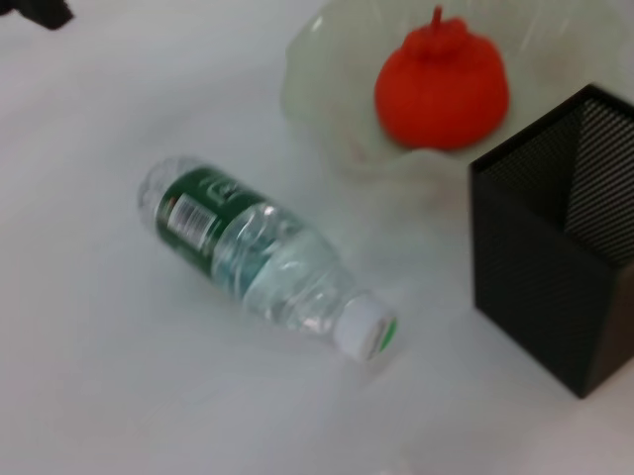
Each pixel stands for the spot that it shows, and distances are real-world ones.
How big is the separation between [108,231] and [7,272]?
0.074 meters

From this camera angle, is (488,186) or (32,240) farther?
(32,240)

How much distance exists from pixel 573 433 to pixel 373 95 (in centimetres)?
27.2

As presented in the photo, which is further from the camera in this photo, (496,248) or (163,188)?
(163,188)

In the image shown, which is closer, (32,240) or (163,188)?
(163,188)

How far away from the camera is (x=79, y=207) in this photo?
45.1 centimetres

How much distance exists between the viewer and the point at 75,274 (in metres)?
0.408

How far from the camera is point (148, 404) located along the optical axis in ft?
1.092

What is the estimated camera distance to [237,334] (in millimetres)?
349

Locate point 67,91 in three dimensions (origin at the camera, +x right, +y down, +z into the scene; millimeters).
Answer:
(-235, -136, 557)

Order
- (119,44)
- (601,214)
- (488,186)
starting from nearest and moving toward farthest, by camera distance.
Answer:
1. (488,186)
2. (601,214)
3. (119,44)

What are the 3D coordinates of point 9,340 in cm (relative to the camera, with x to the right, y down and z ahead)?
(-19.9, 6.5, 38.3)

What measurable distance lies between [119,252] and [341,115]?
0.603 feet

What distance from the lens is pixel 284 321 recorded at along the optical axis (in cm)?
31.5

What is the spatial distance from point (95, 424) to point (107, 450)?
0.062 feet

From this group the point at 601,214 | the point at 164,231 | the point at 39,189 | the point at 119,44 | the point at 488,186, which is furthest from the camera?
the point at 119,44

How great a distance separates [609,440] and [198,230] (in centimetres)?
22.7

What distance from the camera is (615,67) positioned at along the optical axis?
0.370 m

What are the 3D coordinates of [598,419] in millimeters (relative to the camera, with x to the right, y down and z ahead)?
(126, 83, 278)

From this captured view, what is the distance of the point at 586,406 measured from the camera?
28.2cm

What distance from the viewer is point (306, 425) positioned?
30.5 centimetres

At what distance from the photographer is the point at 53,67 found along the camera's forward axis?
589mm

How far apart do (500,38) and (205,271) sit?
11.14 inches
